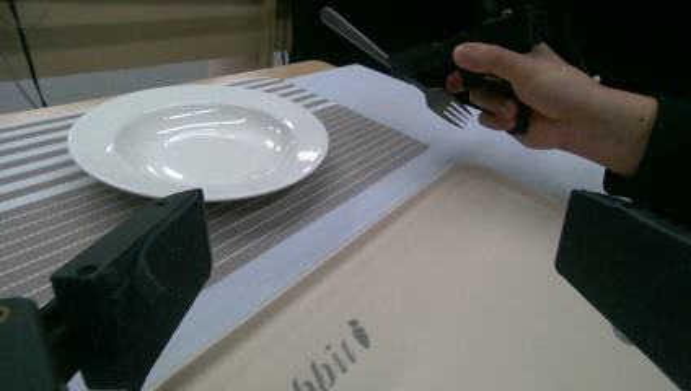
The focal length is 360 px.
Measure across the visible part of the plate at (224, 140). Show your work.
Physical span: about 20.3 cm
Edge pixels: (69, 136), (326, 149)
Span in pixels = sqrt((326 - 69)^2 + (149 - 136)^2) = 257 px
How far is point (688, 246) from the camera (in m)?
0.065
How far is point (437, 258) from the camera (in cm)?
27.4
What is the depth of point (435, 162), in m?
0.411
